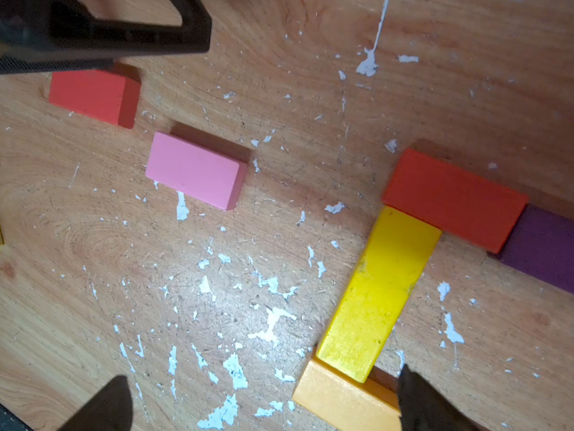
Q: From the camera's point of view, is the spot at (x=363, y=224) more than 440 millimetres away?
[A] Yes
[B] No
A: B
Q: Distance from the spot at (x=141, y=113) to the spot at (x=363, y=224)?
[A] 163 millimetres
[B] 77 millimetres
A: A
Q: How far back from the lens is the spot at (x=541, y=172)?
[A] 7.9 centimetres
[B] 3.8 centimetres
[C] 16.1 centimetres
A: C
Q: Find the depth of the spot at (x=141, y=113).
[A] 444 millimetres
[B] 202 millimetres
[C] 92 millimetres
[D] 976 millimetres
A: B
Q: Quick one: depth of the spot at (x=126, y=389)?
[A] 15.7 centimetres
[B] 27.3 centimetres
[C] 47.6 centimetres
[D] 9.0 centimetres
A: D
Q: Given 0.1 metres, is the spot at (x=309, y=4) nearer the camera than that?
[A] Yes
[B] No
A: B
